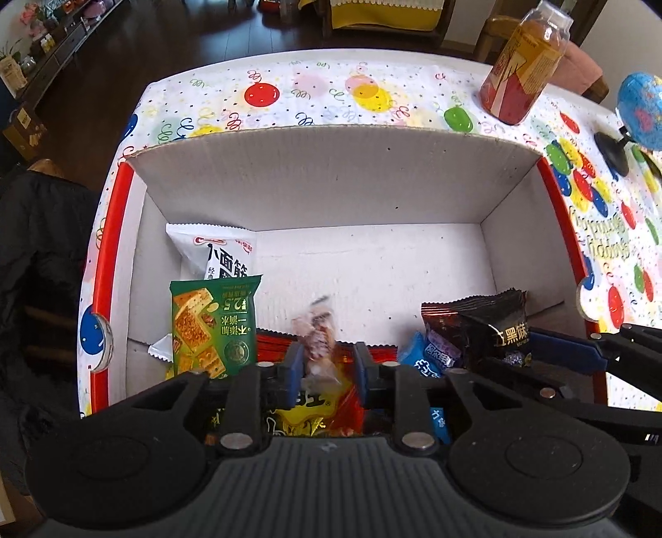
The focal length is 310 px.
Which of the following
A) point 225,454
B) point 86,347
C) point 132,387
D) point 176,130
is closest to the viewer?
point 225,454

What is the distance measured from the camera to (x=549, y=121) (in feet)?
1.157

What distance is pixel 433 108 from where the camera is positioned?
324mm

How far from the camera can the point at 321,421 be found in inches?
5.99

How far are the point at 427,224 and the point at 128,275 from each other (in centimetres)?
23.8

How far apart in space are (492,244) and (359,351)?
0.650 ft

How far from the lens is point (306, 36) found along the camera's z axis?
60.37 inches

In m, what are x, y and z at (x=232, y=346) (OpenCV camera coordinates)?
(-0.048, 0.035, 0.149)

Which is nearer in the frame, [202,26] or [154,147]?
[154,147]

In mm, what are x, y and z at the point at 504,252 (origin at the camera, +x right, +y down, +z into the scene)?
(152, -20, 237)

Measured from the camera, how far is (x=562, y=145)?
13.26 inches

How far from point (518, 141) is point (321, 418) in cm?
39.7

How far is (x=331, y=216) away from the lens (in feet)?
0.801

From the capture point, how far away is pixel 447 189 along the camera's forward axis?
0.714 feet

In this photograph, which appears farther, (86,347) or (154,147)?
(86,347)

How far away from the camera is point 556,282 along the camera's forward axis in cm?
17.1

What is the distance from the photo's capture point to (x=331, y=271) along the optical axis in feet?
0.814

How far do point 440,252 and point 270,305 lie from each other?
15.1 centimetres

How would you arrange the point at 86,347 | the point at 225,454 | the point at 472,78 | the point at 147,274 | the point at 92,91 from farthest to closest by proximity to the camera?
the point at 92,91 → the point at 472,78 → the point at 86,347 → the point at 147,274 → the point at 225,454

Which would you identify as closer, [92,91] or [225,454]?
[225,454]

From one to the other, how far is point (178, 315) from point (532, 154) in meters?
0.250

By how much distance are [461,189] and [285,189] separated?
0.133 m

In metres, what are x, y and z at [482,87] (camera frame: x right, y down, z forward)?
(0.215, -0.262, 0.332)
